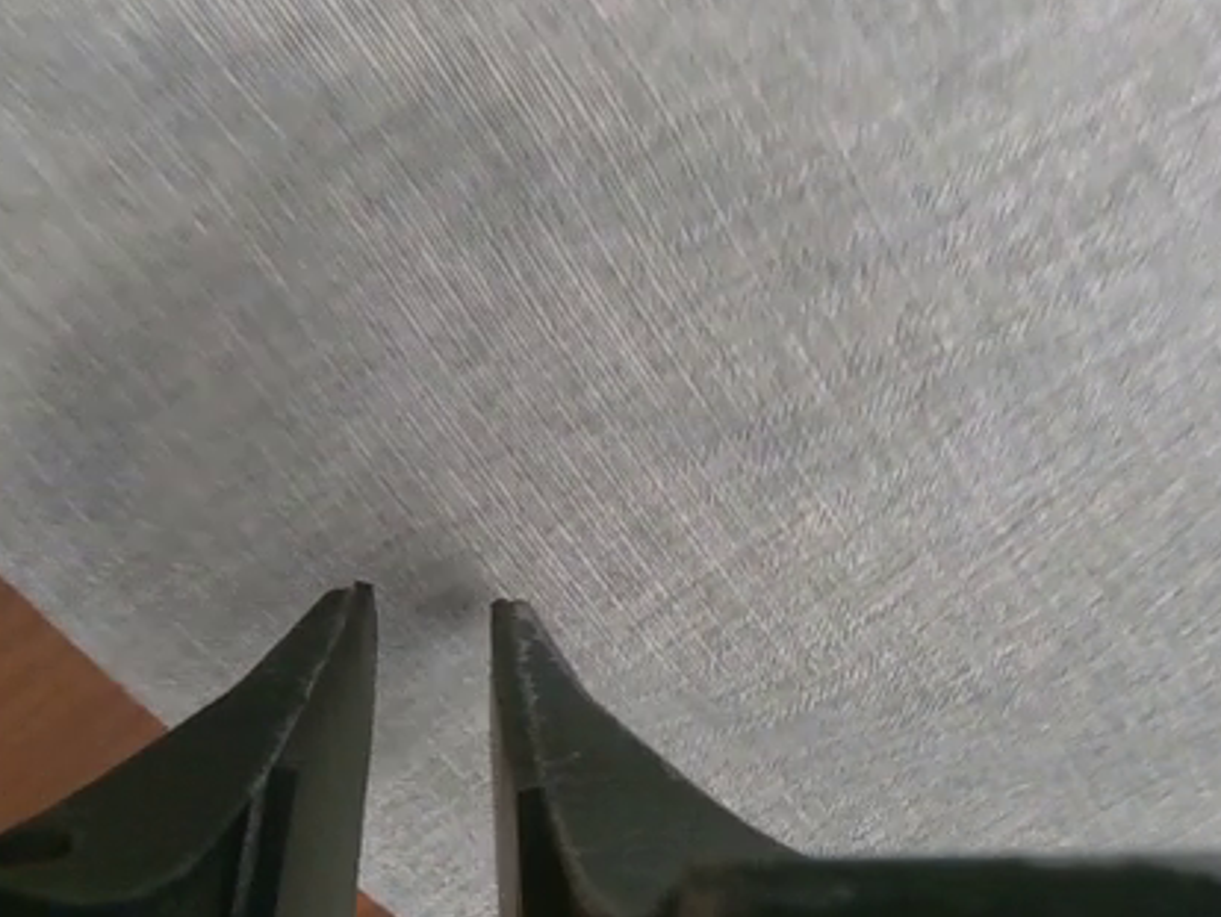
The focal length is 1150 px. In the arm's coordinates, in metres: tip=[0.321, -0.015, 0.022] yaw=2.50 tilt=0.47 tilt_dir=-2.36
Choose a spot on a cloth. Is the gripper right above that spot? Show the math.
Cloth: pixel (780, 199)
Spot straight below the gripper: (426, 563)
Offset right in the picture ≈ 0.047 m
Offset up in the picture ≈ 0.051 m
Picture right, in the arm's axes = (cos(yaw), sin(yaw)) = (cos(2.50), sin(2.50)) = (-0.801, 0.598)
Picture up, in the arm's axes = (-sin(yaw), cos(yaw)) = (-0.598, -0.801)
Move = offset right × picture right + offset up × picture up = 0.047 × (-0.801, 0.598) + 0.051 × (-0.598, -0.801) = (-0.068, -0.013) m
Target = tip + move = (0.321, -0.015) + (-0.068, -0.013) = (0.253, -0.028) m
Length of the move = √((-0.068)² + (-0.013)²) = 0.069 m
Lined up (within 0.02 m)? 0.069 ≥ 0.02, so no
